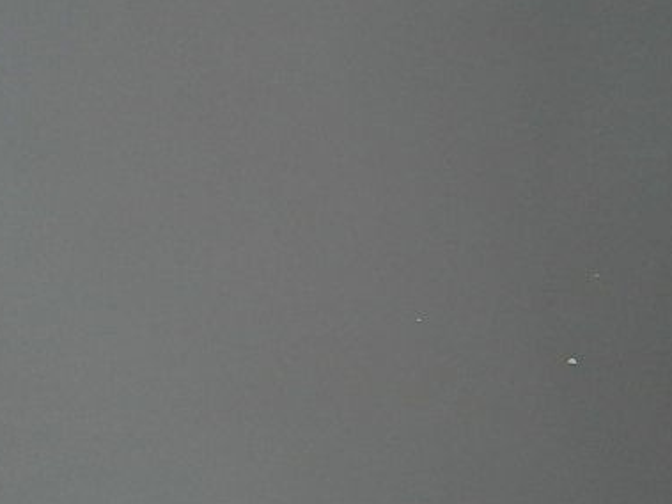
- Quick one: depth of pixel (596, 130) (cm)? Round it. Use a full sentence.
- Pixel (596, 130) has a depth from the camera of 38 cm.
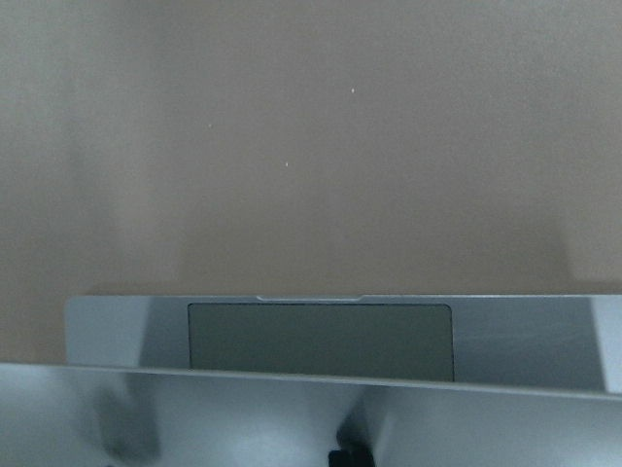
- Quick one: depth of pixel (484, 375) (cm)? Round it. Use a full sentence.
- Pixel (484, 375) has a depth from the camera of 21 cm.
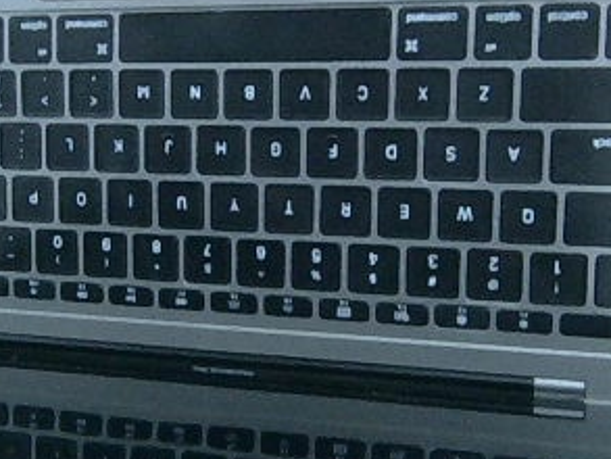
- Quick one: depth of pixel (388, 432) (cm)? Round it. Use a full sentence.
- Pixel (388, 432) has a depth from the camera of 29 cm.
